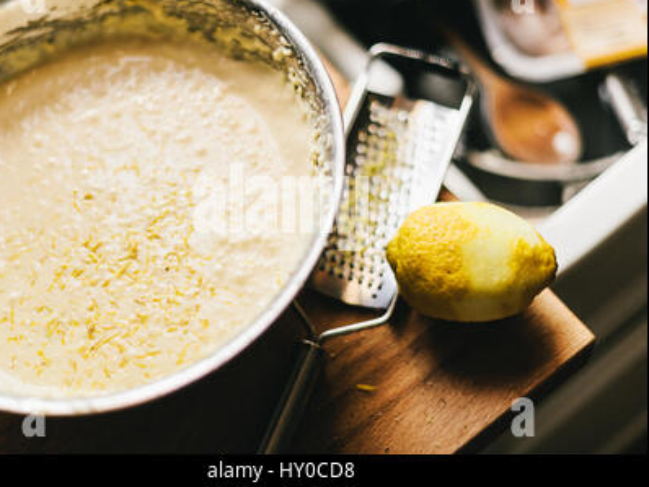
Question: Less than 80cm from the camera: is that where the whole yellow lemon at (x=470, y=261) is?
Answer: Yes

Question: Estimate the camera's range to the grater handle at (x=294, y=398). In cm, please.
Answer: Approximately 54.0cm

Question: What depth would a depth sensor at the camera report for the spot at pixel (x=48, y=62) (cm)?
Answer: Approximately 64.5cm

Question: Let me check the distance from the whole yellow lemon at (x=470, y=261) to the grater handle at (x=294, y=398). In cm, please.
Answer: Approximately 11.6cm

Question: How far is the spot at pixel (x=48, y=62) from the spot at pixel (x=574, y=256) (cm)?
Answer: Approximately 34.6cm

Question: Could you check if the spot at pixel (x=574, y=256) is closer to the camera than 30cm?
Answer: No

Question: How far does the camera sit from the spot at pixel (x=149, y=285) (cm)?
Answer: Approximately 57.0cm

